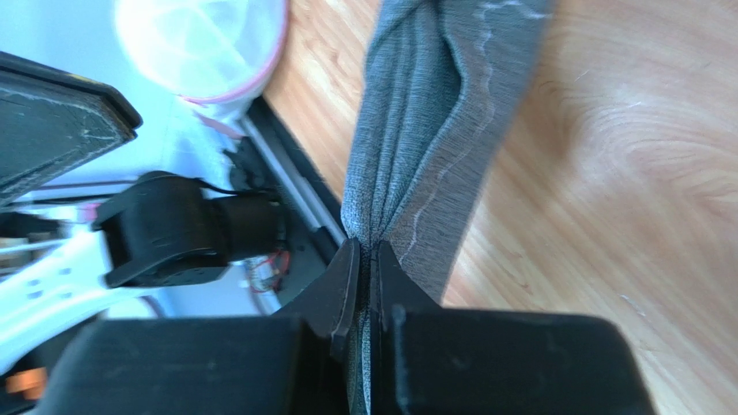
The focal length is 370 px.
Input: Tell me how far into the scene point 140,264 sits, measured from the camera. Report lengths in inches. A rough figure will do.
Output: The camera is 11 inches from point 140,264.
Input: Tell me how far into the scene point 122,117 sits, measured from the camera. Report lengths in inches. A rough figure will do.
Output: The camera is 4 inches from point 122,117.
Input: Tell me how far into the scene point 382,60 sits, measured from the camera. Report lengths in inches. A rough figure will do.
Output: The camera is 6 inches from point 382,60.
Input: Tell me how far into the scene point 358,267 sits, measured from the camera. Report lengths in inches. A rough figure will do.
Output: The camera is 4 inches from point 358,267.
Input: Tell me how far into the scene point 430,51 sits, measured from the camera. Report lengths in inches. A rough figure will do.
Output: The camera is 6 inches from point 430,51.
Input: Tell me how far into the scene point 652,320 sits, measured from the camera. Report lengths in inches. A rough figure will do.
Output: The camera is 7 inches from point 652,320.
